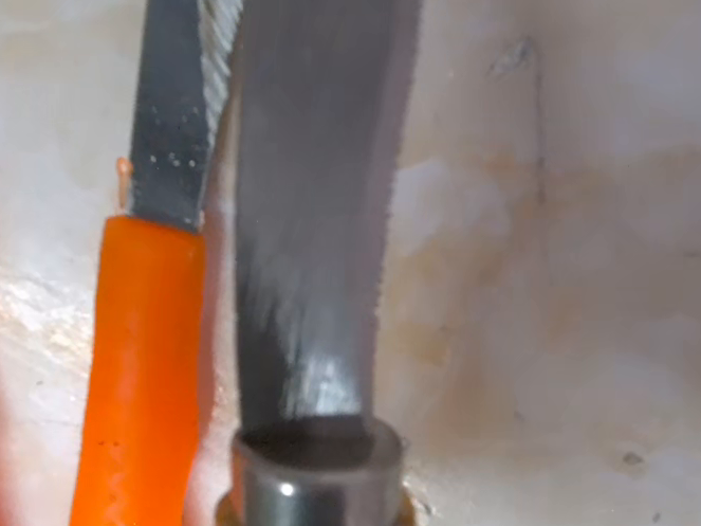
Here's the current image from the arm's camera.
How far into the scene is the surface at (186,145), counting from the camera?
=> Roughly 11.0 cm from the viewpoint.
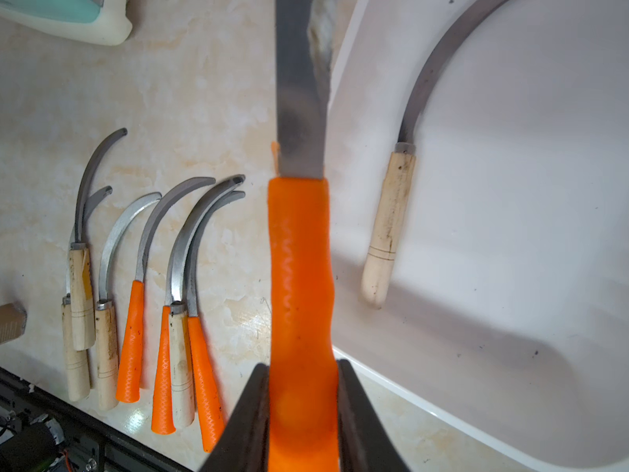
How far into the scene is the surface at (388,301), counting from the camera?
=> Roughly 25.3 cm from the viewpoint.
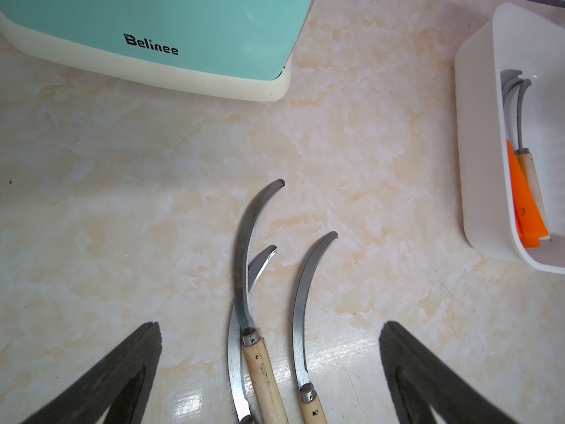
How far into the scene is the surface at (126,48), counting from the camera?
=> Roughly 19.9 cm from the viewpoint.
